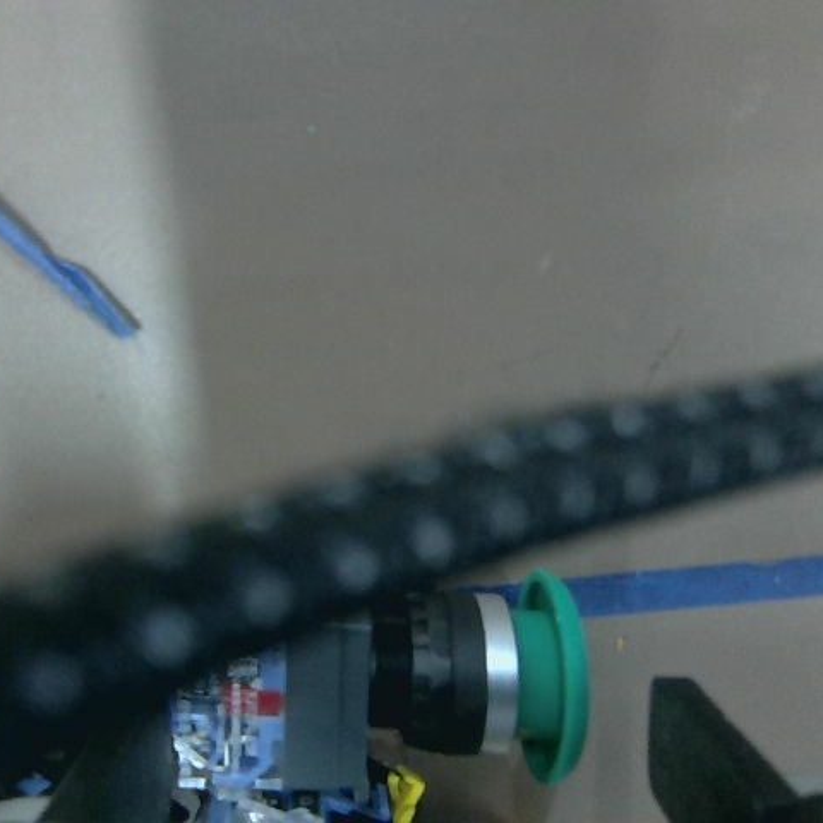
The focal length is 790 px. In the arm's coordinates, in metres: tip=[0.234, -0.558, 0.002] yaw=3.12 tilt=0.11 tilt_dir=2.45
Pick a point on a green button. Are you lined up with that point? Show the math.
Green button: at (540, 678)
Spot straight below the gripper: (400, 699)
Gap right in the image ≈ 0.022 m
Gap up in the image ≈ 0.013 m
Image right, in the arm's axes = (cos(yaw), sin(yaw)) = (cos(3.12), sin(3.12)) = (-1.000, 0.022)
Image up, in the arm's axes = (-sin(yaw), cos(yaw)) = (-0.022, -1.000)
Move = gap right * image right + gap up * image up = 0.022 * (-1.000, 0.022) + 0.013 * (-0.022, -1.000) = (-0.022, -0.013) m
Goal = tip + move = (0.234, -0.558) + (-0.022, -0.013) = (0.212, -0.571) m
Length of the move = sqrt((-0.022)^2 + (-0.013)^2) = 0.026 m
Lined up (within 0.02 m)? 0.026 >= 0.02, so no
